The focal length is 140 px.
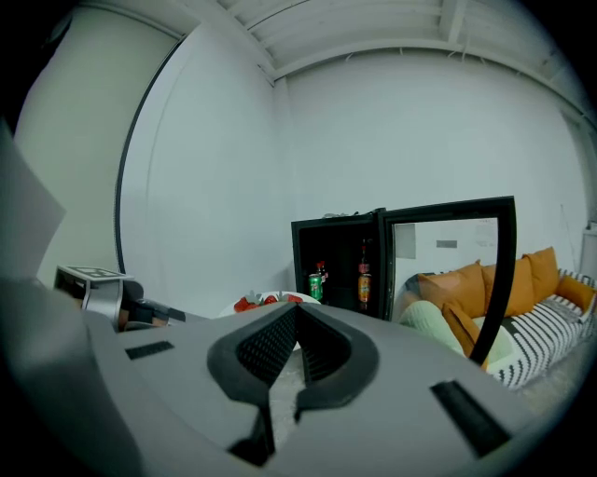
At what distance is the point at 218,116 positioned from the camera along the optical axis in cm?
58.7

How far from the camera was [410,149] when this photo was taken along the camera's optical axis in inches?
26.41

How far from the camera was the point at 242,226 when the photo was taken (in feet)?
2.470

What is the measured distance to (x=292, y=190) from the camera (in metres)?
1.063

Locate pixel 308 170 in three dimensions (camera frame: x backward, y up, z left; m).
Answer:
(-0.999, 0.500, -0.071)

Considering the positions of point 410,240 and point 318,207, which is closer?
point 410,240

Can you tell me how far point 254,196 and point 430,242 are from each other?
112.9 centimetres

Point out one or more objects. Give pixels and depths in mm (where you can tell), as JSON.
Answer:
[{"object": "plate", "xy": [241, 300]}, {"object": "open fridge", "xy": [340, 262], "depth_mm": 727}]

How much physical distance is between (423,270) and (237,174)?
1.269 m

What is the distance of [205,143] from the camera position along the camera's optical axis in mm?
549

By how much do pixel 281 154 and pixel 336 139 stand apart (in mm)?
462

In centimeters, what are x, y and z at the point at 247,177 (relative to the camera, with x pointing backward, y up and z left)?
(-78.9, 35.8, 31.0)

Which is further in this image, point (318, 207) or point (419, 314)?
point (318, 207)

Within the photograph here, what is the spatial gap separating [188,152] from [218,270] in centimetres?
57.4

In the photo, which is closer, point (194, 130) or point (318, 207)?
point (194, 130)

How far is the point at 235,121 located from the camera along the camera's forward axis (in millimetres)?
685

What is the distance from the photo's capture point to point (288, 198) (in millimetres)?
1075

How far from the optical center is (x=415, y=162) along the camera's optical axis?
2.203ft
